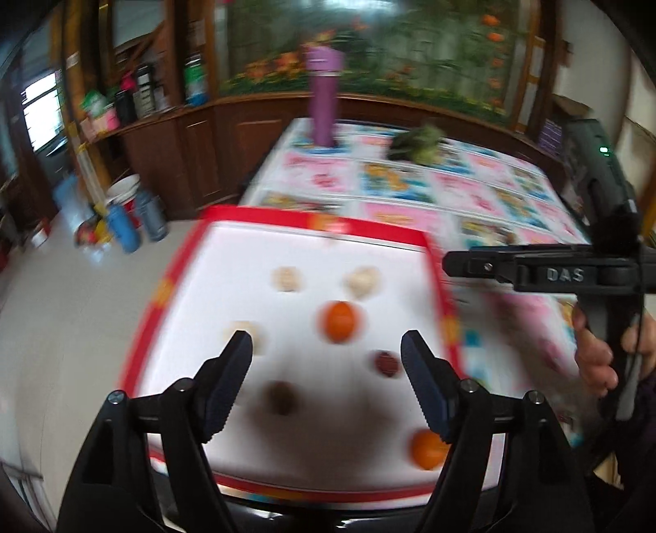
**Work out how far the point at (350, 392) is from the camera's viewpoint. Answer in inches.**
6.8 in

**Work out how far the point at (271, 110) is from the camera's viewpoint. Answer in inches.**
42.3 in

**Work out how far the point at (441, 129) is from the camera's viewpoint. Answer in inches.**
43.0 in

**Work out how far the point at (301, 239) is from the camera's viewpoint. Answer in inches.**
10.9 in

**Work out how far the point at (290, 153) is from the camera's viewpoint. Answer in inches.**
17.2 in

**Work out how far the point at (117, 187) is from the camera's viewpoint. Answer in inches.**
46.6 in

